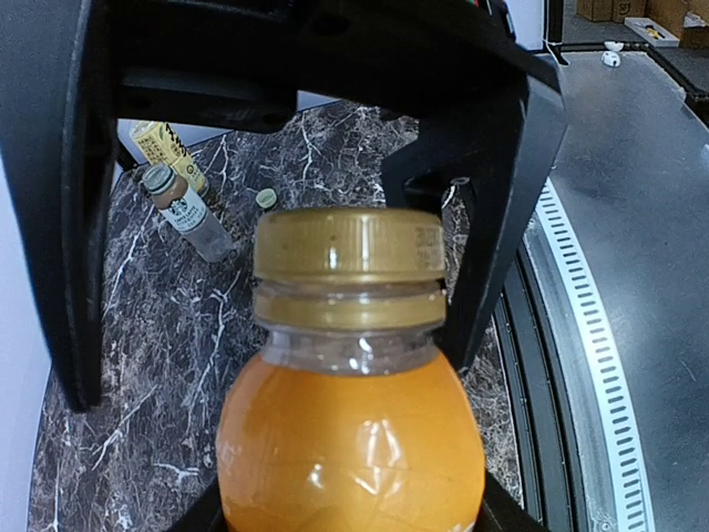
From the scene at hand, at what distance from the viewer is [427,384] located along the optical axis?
2.56 inches

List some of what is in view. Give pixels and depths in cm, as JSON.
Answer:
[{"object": "golden-orange cap", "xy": [349, 249], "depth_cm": 6.0}]

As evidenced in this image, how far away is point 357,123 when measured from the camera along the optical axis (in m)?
0.627

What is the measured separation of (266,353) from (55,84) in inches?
2.29

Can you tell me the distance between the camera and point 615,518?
23.4 cm

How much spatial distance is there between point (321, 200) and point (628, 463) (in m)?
0.503

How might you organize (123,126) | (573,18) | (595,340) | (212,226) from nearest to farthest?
(595,340) → (212,226) → (123,126) → (573,18)

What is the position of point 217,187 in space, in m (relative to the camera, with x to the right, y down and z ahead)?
(-0.224, -0.139, 0.631)

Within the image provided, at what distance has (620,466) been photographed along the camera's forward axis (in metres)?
0.259

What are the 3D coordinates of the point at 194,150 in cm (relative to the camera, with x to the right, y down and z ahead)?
(-31.8, -24.6, 73.2)

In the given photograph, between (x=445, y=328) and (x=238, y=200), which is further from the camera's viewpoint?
(x=238, y=200)

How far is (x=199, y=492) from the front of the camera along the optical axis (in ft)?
0.249

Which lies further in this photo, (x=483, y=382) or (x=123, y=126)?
(x=123, y=126)

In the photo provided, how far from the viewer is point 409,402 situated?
0.201 feet

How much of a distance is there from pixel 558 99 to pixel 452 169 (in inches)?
1.46

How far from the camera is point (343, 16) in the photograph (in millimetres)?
62

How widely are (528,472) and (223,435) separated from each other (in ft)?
1.088

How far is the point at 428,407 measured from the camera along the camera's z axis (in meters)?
0.062
